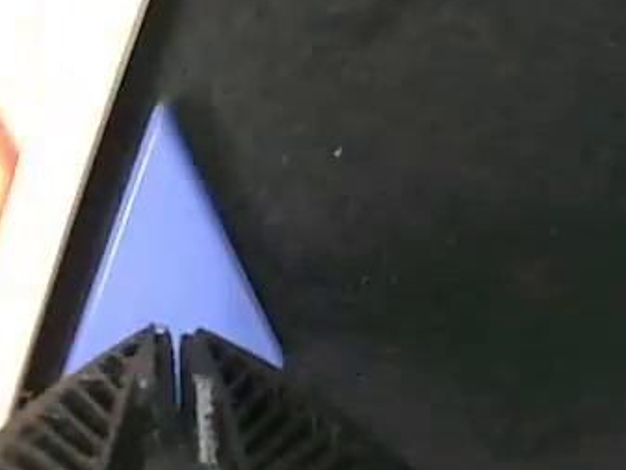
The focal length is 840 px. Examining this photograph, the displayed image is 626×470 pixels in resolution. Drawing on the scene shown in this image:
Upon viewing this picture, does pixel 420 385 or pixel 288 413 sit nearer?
pixel 288 413

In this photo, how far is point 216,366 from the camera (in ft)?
0.384

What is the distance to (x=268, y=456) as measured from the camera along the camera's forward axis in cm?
10.1

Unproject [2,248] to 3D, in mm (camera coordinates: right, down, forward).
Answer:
(-49, 2, 131)

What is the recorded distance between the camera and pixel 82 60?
0.406ft

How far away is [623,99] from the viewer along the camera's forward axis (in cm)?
13.7

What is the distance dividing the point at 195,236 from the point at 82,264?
0.022m

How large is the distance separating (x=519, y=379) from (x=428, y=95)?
0.175ft

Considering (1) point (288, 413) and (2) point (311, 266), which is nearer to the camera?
(1) point (288, 413)

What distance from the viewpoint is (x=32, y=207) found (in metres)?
0.130

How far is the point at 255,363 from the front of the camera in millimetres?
117

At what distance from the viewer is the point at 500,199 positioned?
14.1 centimetres

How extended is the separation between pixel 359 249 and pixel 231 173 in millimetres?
25

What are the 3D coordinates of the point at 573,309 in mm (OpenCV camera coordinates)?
(44, 13, 148)

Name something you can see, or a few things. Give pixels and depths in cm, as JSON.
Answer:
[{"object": "blue triangle", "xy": [171, 244], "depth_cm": 13.5}]

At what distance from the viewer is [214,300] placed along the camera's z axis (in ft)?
0.453

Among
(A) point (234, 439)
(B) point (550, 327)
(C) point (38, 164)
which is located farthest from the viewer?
(B) point (550, 327)
